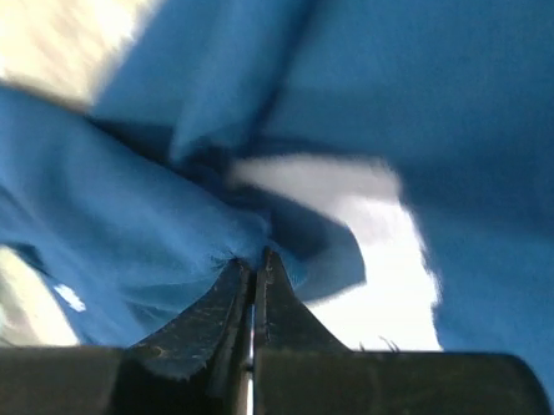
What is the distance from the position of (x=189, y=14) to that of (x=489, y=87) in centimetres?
9.5

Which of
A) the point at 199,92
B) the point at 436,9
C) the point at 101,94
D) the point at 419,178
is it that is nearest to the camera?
the point at 436,9

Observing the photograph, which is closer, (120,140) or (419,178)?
(419,178)

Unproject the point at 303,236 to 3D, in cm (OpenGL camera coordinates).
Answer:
(1.0, -1.1, -18.3)

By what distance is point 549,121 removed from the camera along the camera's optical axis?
0.113 meters

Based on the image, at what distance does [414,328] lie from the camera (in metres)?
0.177

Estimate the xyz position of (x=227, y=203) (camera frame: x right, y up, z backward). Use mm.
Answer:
(-19, 1, -187)

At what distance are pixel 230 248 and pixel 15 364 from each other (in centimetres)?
13.4

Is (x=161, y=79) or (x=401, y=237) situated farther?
(x=161, y=79)

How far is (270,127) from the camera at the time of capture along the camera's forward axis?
165 millimetres

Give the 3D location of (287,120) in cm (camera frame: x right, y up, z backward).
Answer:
(0.3, 2.8, -15.8)

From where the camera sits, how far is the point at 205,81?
0.159 m

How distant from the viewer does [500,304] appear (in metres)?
0.150

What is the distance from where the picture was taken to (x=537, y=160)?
0.120 meters

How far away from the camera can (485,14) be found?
108 mm

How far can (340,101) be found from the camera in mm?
143

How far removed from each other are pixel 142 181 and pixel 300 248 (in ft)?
0.236

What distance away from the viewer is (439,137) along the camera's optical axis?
131 millimetres

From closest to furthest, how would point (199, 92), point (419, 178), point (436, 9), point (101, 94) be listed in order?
point (436, 9), point (419, 178), point (199, 92), point (101, 94)

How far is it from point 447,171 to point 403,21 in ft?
0.138

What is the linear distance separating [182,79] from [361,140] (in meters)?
0.071

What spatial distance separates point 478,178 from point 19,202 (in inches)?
9.88

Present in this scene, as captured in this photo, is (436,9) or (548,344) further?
(548,344)
